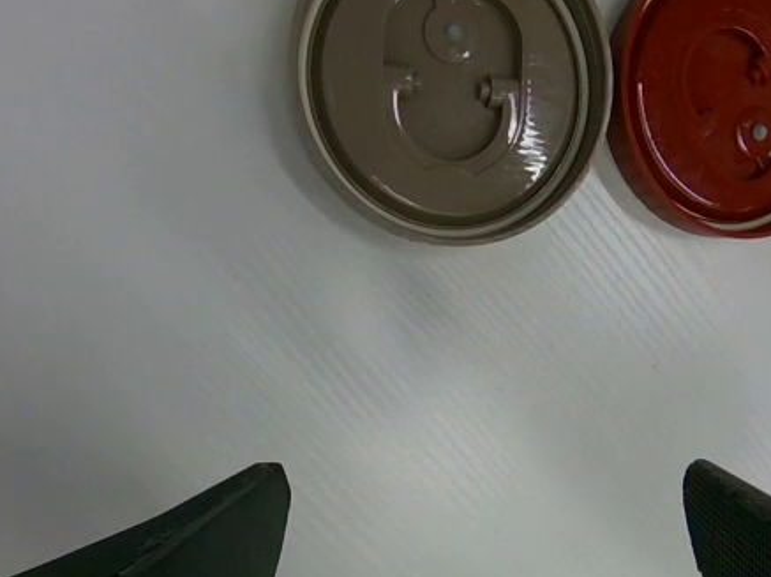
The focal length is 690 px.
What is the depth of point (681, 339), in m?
0.300
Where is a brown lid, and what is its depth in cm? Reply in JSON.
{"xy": [456, 82], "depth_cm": 25.1}
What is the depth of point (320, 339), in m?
0.259
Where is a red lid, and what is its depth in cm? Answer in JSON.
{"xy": [741, 62], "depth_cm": 28.0}
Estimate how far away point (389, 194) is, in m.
0.248
